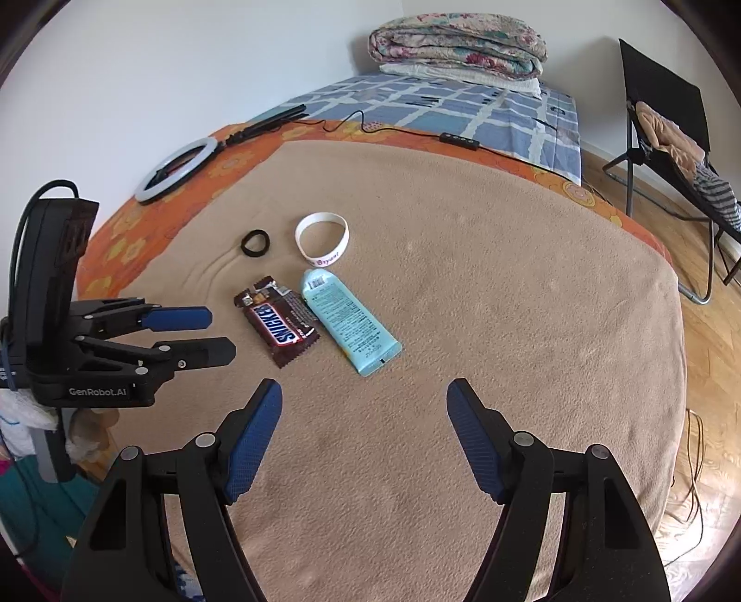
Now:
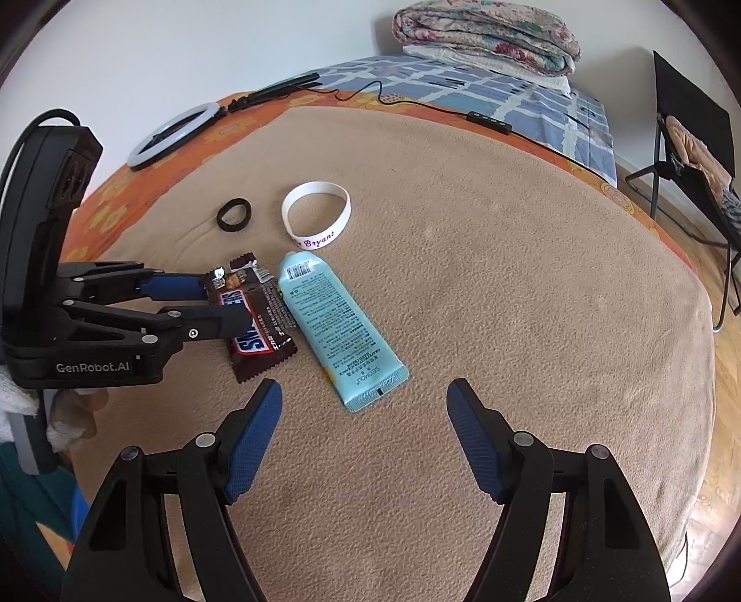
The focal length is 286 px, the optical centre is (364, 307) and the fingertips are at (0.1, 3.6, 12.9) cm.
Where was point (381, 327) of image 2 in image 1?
[379, 317]
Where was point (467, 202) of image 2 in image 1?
[439, 218]
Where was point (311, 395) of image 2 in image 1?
[334, 368]
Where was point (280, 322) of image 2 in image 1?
[304, 319]
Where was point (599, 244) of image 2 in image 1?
[552, 238]
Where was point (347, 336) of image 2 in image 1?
[356, 325]
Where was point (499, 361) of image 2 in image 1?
[467, 334]
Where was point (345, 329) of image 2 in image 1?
[354, 320]
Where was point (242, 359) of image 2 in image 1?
[279, 349]
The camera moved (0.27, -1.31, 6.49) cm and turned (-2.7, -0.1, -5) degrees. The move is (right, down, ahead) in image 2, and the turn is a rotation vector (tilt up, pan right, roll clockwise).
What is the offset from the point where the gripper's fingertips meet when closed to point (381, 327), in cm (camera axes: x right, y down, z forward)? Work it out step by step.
In image 1: (379, 317)
Lens distortion: small
Without the rotation = (379, 317) rotated by (2.7, 0.1, 5) degrees = (379, 305)
Shift in y = 305 - 327 = -22 px
Pixels from centre = 305 - 307 = -2 px
Depth = (focal length * move down - pixels from centre * move ahead) / shift = (286 * (-1.31) - (-2) * 6.49) / (-22) = (-374.66 - (-12.98)) / (-22) = -361.68 / (-22) = 16.4 cm
Right of the camera = (x - centre x) * depth / focal length = (381 - 364) * 16.4 / 286 = 1.0 cm
Down from the camera = (y - centre y) * depth / focal length = (327 - 307) * 16.4 / 286 = 1.1 cm
From the fingertips = (right, down, depth) - fingertips = (1.0, 1.1, 16.4) - (0.1, 3.6, 12.9) = (0.9, -2.5, 3.5) cm
Would closing now pinch that exact spot? no
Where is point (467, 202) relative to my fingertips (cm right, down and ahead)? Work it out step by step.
In image 1: (439, 218)
Lens distortion: too large to triangulate
Estimated depth ~ 21.4 cm
Right of the camera ~ 8.5 cm
Down from the camera ~ -8.8 cm
From the fingertips = (right, down, depth) - fingertips = (8.5, -8.8, 21.4) - (0.1, 3.6, 12.9) = (8.4, -12.4, 8.5) cm
Would closing now pinch that exact spot? no
